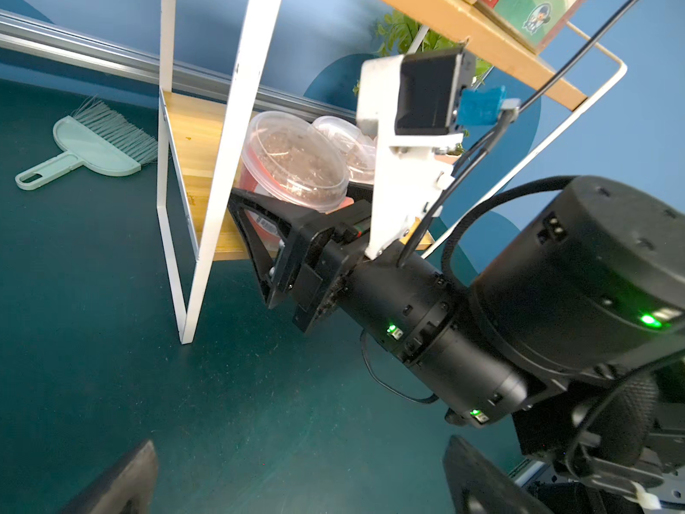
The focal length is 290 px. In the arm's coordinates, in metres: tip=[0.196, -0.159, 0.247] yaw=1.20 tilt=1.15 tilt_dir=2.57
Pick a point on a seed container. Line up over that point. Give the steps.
Seed container: at (294, 159)
Spot straight below the gripper: (198, 481)
Offset right in the image: about -0.002 m
Offset up in the image: about 0.154 m
Image right, in the arm's axes = (cos(yaw), sin(yaw)) = (cos(1.20), sin(1.20)) = (0.362, 0.932)
Image up, in the arm's axes = (-sin(yaw), cos(yaw)) = (-0.932, 0.362)
Move = offset right * image right + offset up * image up = -0.002 * (0.362, 0.932) + 0.154 * (-0.932, 0.362) = (-0.144, 0.054) m
New position = tip + move = (0.196, -0.159) + (-0.144, 0.054) = (0.052, -0.105) m
Length of the move = sqrt((-0.144)^2 + 0.054^2) = 0.154 m
Lined up before moving (within 0.02 m)? 0.154 >= 0.02, so no
